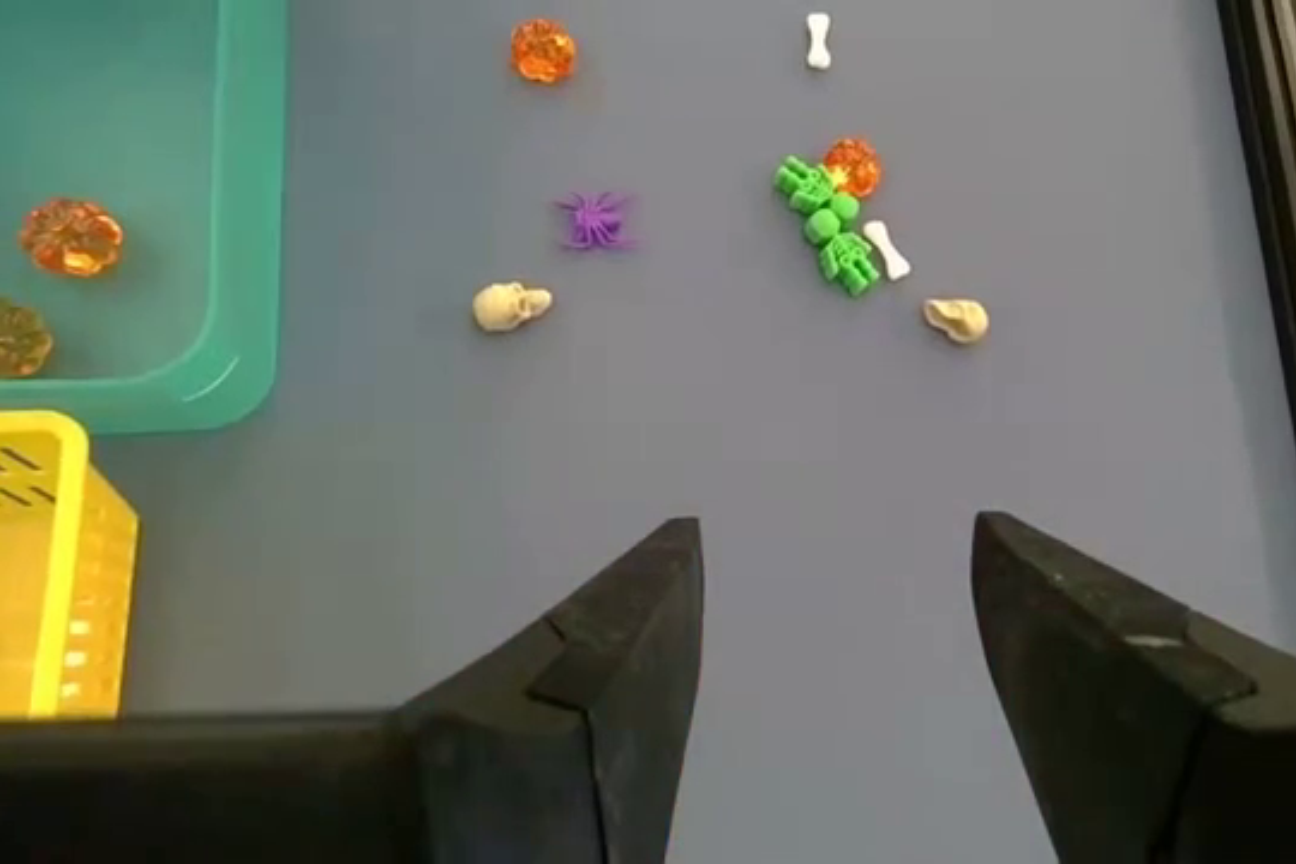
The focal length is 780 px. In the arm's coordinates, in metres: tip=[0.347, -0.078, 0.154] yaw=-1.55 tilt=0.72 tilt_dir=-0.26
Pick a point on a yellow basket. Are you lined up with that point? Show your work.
Yellow basket: at (66, 524)
Spot straight below the gripper: (674, 637)
Gap right in the picture ≈ -0.146 m
Gap up in the picture ≈ 0.017 m
Picture right, in the arm's axes = (cos(yaw), sin(yaw)) = (cos(-1.55), sin(-1.55)) = (0.021, -1.000)
Picture up, in the arm's axes = (-sin(yaw), cos(yaw)) = (1.000, 0.021)
Move = gap right × picture right + gap up × picture up = -0.146 × (0.021, -1.000) + 0.017 × (1.000, 0.021) = (0.014, 0.146) m
Target = tip + move = (0.347, -0.078) + (0.014, 0.146) = (0.361, 0.068) m
Distance to move = √(0.014² + 0.146²) = 0.147 m
Lined up (within 0.02 m)? 0.147 ≥ 0.02, so no
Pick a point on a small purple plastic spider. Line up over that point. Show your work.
Small purple plastic spider: at (594, 212)
Spot straight below the gripper: (674, 637)
Gap right in the picture ≈ -0.037 m
Gap up in the picture ≈ 0.148 m
Picture right, in the arm's axes = (cos(yaw), sin(yaw)) = (cos(-1.55), sin(-1.55)) = (0.021, -1.000)
Picture up, in the arm's axes = (-sin(yaw), cos(yaw)) = (1.000, 0.021)
Move = gap right × picture right + gap up × picture up = -0.037 × (0.021, -1.000) + 0.148 × (1.000, 0.021) = (0.147, 0.040) m
Target = tip + move = (0.347, -0.078) + (0.147, 0.040) = (0.494, -0.038) m
Distance to move = √(0.147² + 0.040²) = 0.152 m
Already lined up (within 0.02 m)? 0.152 ≥ 0.02, so no
